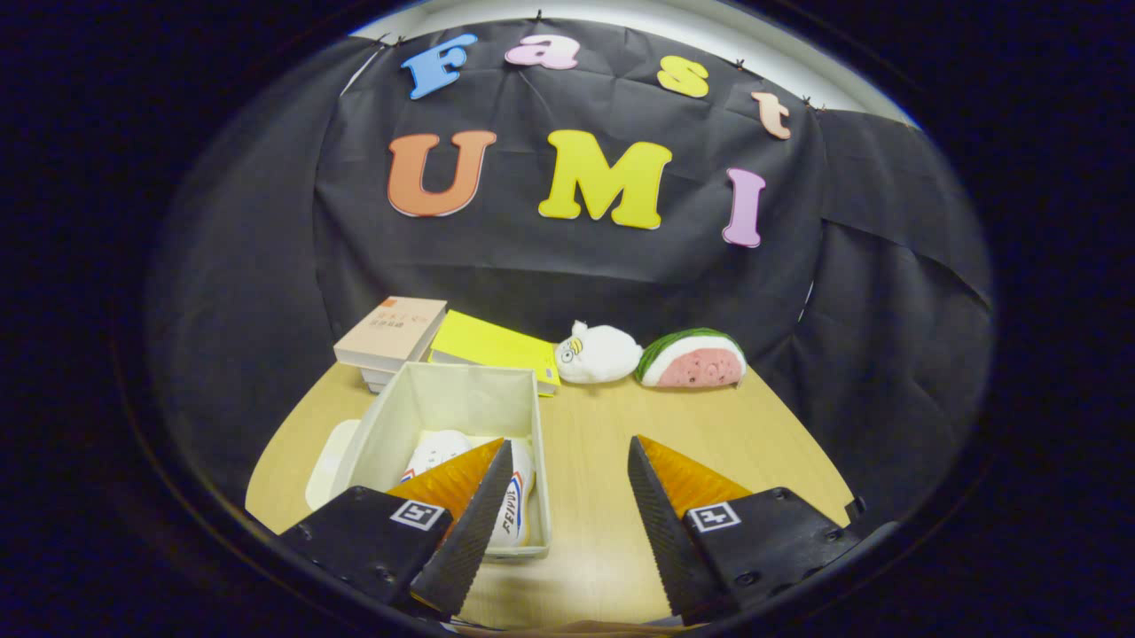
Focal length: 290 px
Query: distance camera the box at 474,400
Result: Roughly 14.0 in
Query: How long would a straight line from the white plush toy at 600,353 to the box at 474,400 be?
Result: Roughly 10.0 in
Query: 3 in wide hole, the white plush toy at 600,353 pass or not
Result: No
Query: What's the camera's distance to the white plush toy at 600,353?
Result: Roughly 20.6 in
